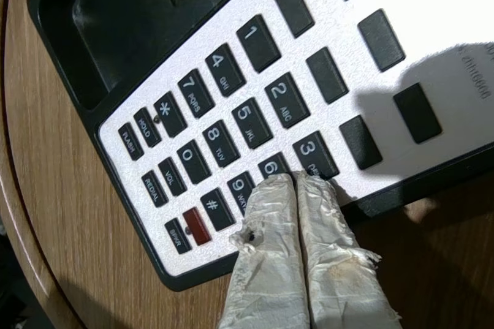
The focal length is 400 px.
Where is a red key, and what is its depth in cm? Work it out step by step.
Position in the image: (191, 215)
Edges: (188, 210), (204, 242)
Apparent size = sqrt((204 - 188)^2 + (242 - 210)^2) = 36 px
Real size: about 1.5 cm
Distance = focal length * real size / apparent size = 400 * 1.5 / 36 = 16.7 cm
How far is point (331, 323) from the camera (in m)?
0.079
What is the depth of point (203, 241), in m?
0.162
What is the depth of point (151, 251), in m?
0.176
